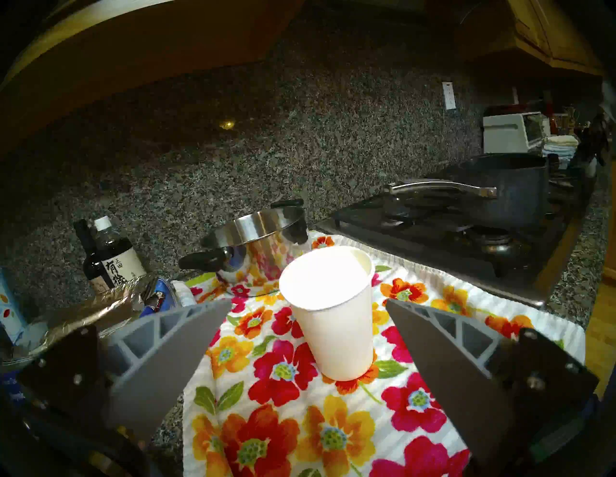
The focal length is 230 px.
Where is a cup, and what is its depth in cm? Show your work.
Position in the image: (326, 285)
Edges: (325, 375), (327, 247)
Size in pixels = sqrt((327 - 325)^2 + (375 - 247)^2) = 128 px
Actual size: about 12.4 cm
Distance = focal length * actual size / size in pixels = 230 * 12.4 / 128 = 22.3 cm
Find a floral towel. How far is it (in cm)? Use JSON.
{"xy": [264, 414], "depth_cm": 19.5}
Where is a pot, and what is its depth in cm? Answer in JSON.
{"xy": [249, 254], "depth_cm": 33.8}
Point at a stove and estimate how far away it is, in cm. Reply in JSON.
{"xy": [516, 264], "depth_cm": 25.8}
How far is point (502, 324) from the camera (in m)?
0.19
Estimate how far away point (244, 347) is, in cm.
28.2
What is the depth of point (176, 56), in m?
0.39
